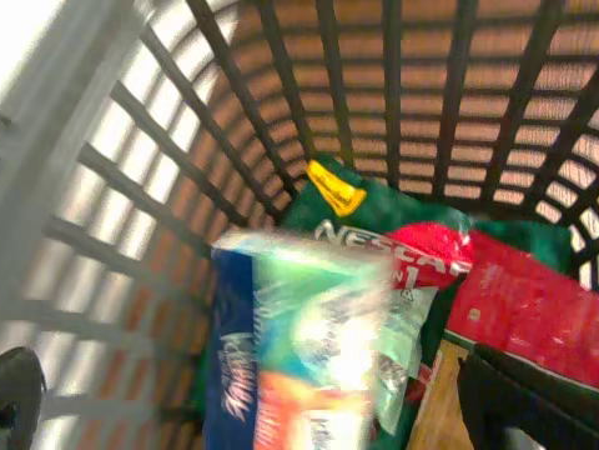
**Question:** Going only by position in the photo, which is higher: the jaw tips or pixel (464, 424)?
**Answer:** In the photo, the jaw tips appear higher than pixel (464, 424).

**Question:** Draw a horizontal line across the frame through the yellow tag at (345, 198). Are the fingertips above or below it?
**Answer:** In the frame, the fingertips are below the yellow tag at (345, 198).

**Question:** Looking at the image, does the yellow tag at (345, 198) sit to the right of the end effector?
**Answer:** yes

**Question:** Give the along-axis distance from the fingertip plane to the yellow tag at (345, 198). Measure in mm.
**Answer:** The yellow tag at (345, 198): 227 mm.

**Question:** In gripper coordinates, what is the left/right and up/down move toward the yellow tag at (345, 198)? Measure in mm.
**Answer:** The gripper should go 66 mm to the right and 49 mm down.

